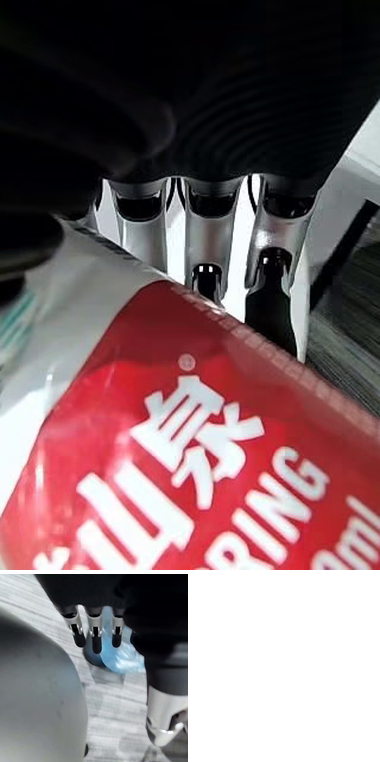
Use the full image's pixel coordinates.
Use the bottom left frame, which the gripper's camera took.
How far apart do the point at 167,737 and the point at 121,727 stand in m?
0.576

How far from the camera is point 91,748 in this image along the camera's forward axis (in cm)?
56.0

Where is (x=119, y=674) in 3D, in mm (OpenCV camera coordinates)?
(139, 38, 657)

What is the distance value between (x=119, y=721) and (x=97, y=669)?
11.53 inches

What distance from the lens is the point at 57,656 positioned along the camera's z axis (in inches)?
5.97

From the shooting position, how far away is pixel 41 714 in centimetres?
10.4

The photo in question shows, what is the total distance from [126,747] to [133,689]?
296 millimetres

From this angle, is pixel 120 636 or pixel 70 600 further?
pixel 120 636

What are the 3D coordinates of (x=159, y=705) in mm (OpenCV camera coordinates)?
(39, 22, 68)

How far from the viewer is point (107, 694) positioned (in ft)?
2.037

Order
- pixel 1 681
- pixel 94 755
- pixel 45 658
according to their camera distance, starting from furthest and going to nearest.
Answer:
pixel 94 755 → pixel 45 658 → pixel 1 681

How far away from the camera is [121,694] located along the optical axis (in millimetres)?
642

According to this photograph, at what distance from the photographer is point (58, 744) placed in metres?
0.112

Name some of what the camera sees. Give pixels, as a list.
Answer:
- blue bag (117, 654)

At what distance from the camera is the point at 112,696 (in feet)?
2.057

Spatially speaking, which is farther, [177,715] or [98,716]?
[98,716]

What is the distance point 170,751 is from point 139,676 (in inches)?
19.03

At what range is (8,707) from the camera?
8.9 centimetres
